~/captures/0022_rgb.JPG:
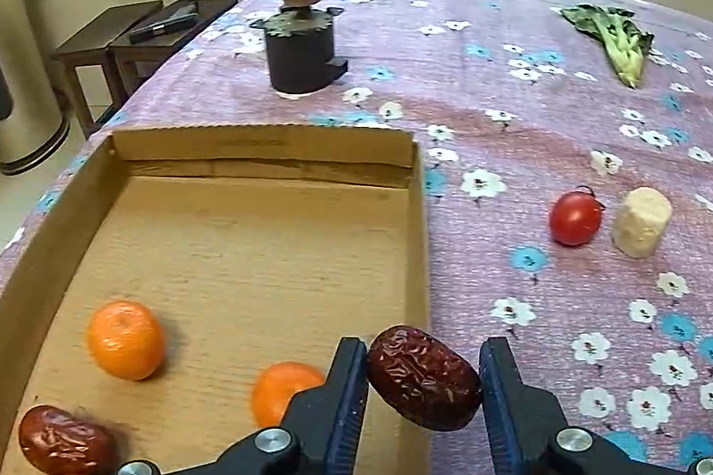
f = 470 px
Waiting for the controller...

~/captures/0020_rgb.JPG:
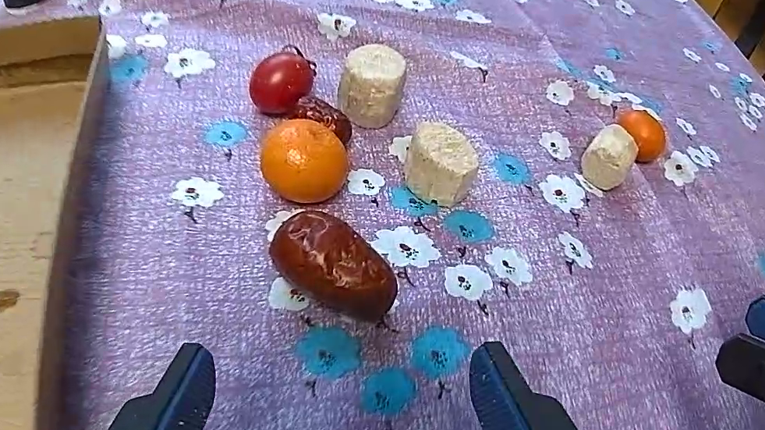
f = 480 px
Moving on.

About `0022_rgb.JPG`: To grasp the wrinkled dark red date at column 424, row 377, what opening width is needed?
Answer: 21 mm
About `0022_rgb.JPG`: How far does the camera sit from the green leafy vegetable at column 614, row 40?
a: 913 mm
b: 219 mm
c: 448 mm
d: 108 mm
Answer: c
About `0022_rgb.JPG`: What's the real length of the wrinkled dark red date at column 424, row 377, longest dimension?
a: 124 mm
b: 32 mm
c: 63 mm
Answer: b
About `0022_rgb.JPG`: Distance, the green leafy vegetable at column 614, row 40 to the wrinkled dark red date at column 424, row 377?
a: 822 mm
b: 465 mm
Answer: b
